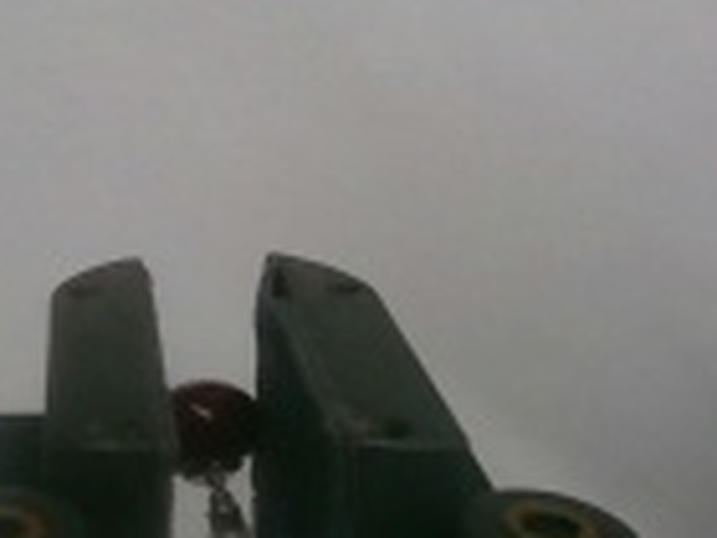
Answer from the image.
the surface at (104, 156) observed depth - 292 mm
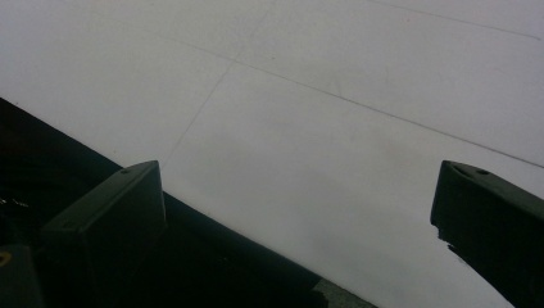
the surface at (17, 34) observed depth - 267 mm
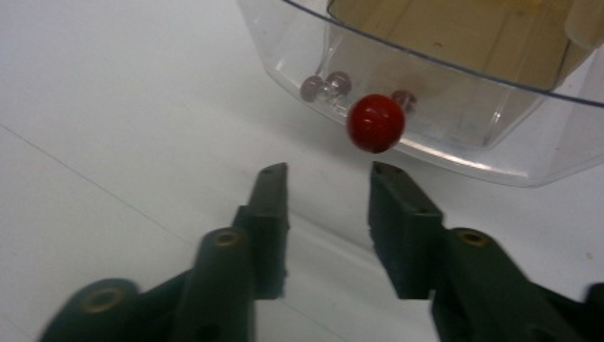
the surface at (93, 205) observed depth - 217 mm
